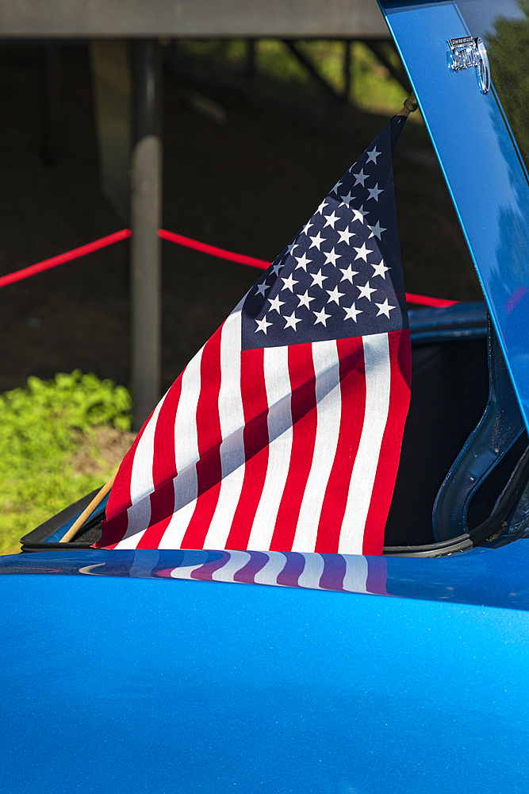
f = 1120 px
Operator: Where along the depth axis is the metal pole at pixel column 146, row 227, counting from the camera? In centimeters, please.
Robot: 434.3
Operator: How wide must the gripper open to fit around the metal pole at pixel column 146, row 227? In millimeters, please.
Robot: 98
